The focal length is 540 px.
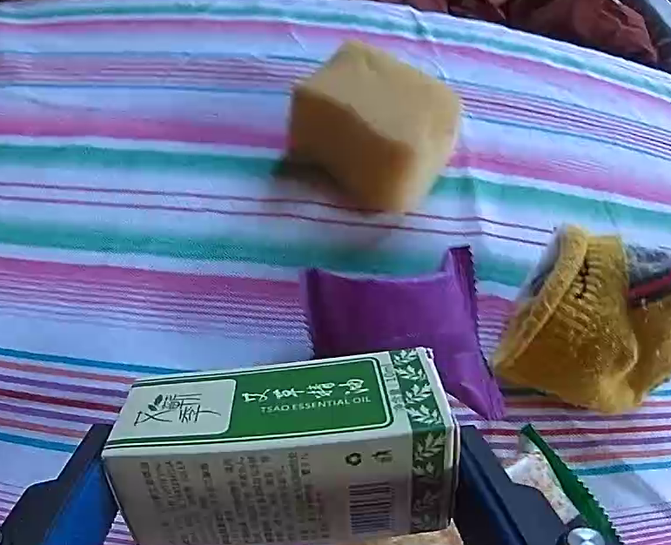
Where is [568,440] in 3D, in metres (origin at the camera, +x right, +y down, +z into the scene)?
(0.083, 0.058, 0.170)

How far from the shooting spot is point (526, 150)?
0.836ft

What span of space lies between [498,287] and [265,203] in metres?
0.098

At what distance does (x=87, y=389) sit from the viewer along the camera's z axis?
6.09 inches

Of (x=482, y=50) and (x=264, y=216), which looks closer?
(x=264, y=216)

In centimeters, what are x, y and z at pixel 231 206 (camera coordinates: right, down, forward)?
(-4.0, -2.6, 20.6)

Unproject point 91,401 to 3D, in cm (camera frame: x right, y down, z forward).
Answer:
(-7.6, 4.1, 15.3)

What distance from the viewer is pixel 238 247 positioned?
0.195 m

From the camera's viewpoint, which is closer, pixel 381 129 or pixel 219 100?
pixel 381 129

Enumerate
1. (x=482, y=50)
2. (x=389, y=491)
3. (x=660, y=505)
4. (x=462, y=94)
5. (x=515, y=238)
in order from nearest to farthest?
(x=389, y=491) < (x=660, y=505) < (x=515, y=238) < (x=462, y=94) < (x=482, y=50)

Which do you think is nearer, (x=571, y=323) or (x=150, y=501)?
(x=150, y=501)

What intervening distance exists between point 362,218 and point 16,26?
0.253 metres

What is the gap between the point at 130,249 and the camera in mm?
188

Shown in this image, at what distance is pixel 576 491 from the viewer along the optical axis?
0.143 m

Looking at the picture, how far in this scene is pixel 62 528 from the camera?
7.4 cm

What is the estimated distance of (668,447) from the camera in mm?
173

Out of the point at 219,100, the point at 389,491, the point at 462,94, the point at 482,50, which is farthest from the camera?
the point at 482,50

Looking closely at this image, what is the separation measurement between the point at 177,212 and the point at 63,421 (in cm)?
9.1

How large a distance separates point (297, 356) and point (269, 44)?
18.4cm

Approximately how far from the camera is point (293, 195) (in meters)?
0.214

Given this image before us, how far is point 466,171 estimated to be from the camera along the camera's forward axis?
0.238 m

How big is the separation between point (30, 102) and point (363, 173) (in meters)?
0.171

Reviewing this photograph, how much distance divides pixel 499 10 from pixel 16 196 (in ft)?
1.527
